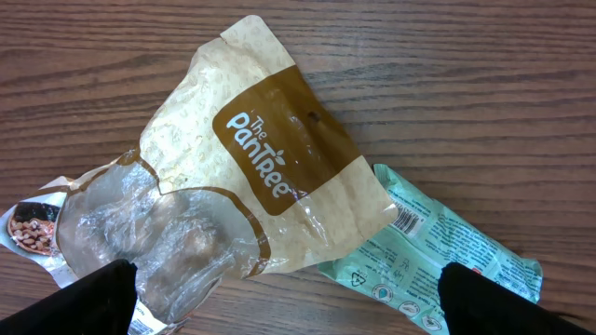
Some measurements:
Operator: If the end effector travels 100mm straight along where it's pointed, does it stop short of the small crinkled snack packet near (243, 195)?
A: No B: Yes
Robot: A
Operator: How far is it from the fingertips to the small barcode near (406, 221)?
A: 110mm B: 303mm C: 182mm
Robot: A
Operator: In 3D, how far are the fingertips from the teal packet near (389, 270)?
A: 229mm B: 110mm
Robot: B
